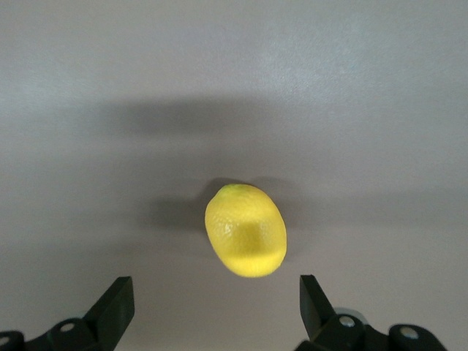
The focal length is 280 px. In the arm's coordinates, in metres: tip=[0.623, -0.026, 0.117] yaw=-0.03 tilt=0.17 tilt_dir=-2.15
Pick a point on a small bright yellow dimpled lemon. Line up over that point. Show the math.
Small bright yellow dimpled lemon: at (244, 223)
Going straight down, the gripper lands at: (228, 232)
Gap right in the picture ≈ 0.013 m
Gap up in the picture ≈ 0.006 m
Picture right, in the arm's axes = (cos(yaw), sin(yaw)) = (cos(-0.03), sin(-0.03)) = (1.000, -0.030)
Picture up, in the arm's axes = (-sin(yaw), cos(yaw)) = (0.030, 1.000)
Move = gap right · picture right + gap up · picture up = 0.013 · (1.000, -0.030) + 0.006 · (0.030, 1.000) = (0.013, 0.006) m
Goal = tip + move = (0.623, -0.026) + (0.013, 0.006) = (0.636, -0.020) m
Length of the move = √(0.013² + 0.006²) = 0.014 m
Lined up to begin with (within 0.02 m)? 0.014 < 0.02, so yes
